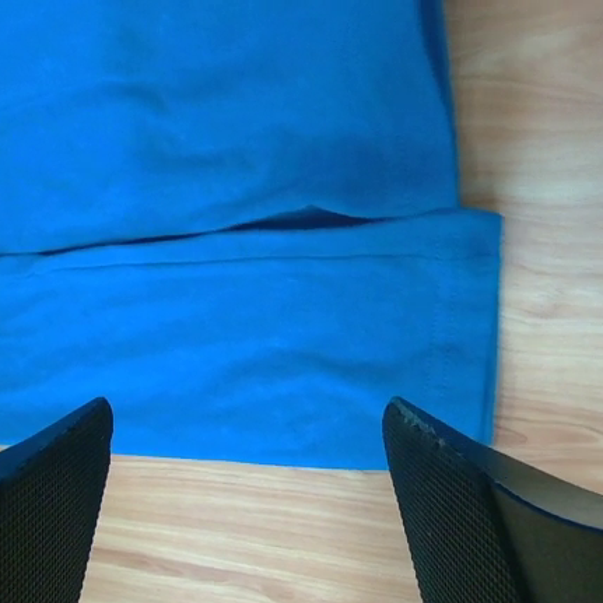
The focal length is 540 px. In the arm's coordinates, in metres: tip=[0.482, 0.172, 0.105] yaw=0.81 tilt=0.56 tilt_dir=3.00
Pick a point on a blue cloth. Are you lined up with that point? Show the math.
Blue cloth: at (179, 210)
Where the gripper would land: (317, 308)
Offset right in the image ≈ -0.056 m
Offset up in the image ≈ 0.036 m
Image right, in the arm's axes = (cos(yaw), sin(yaw)) = (cos(0.81), sin(0.81)) = (0.689, 0.724)
Image up, in the arm's axes = (-sin(yaw), cos(yaw)) = (-0.724, 0.689)
Move = offset right * image right + offset up * image up = -0.056 * (0.689, 0.724) + 0.036 * (-0.724, 0.689) = (-0.065, -0.016) m
New position = tip + move = (0.482, 0.172) + (-0.065, -0.016) = (0.417, 0.156) m
Length of the move = sqrt((-0.065)^2 + (-0.016)^2) = 0.067 m
Lined up (within 0.02 m)? 0.067 >= 0.02, so no
